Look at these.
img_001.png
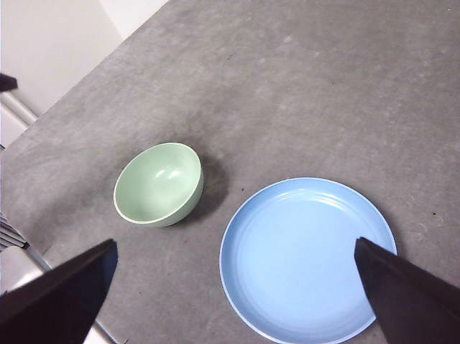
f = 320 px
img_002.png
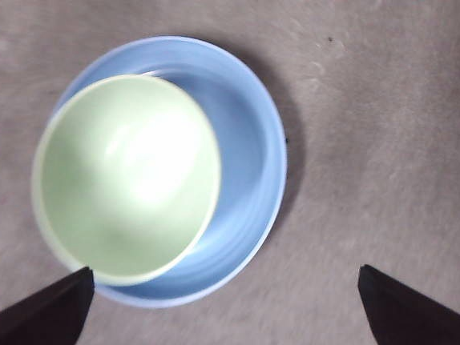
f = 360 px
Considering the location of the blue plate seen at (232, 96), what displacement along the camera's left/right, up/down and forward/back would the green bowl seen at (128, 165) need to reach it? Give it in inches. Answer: right: 3.3 inches; up: 2.2 inches; forward: 0.3 inches
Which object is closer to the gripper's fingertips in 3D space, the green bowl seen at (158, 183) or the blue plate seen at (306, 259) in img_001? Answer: the blue plate
